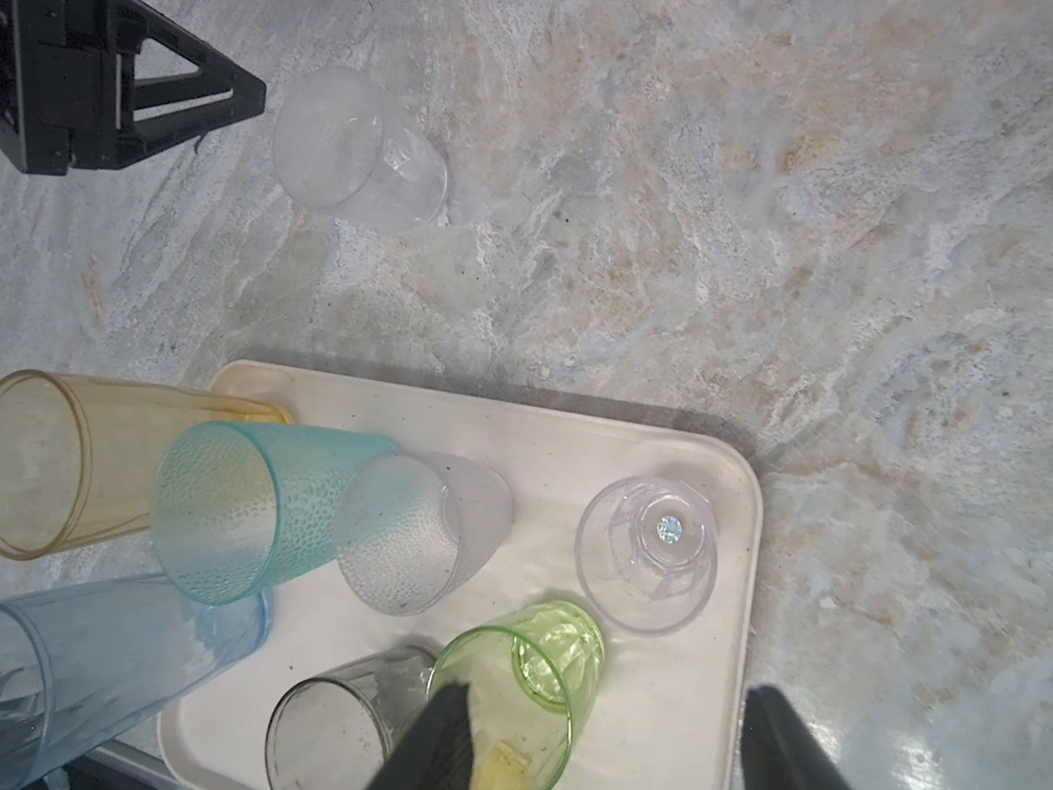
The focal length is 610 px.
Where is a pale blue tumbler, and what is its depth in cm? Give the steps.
Location: (52, 669)
Opposite edges: (52, 589), (129, 727)
Apparent size = √((129 - 52)² + (727 - 589)²) = 158 px
Physical size ≈ 7.9 cm
Distance = focal length · physical size / apparent size = 610 · 7.9 / 158 = 30.5 cm
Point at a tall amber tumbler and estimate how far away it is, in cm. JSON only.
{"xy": [71, 438], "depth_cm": 28.8}
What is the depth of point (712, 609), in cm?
33.1
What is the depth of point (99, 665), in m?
0.30
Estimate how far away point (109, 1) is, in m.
0.24
